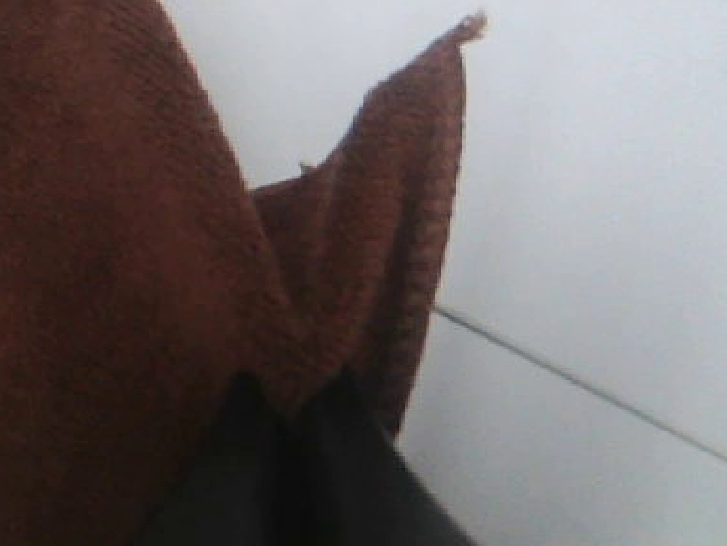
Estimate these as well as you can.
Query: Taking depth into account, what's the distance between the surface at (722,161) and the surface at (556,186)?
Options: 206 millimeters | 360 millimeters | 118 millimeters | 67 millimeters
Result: 67 millimeters
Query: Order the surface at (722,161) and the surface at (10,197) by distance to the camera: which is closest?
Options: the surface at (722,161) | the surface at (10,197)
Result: the surface at (10,197)
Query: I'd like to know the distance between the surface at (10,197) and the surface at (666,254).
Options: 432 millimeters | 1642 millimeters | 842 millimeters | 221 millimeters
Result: 221 millimeters
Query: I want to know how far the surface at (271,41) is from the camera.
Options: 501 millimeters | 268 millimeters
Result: 268 millimeters
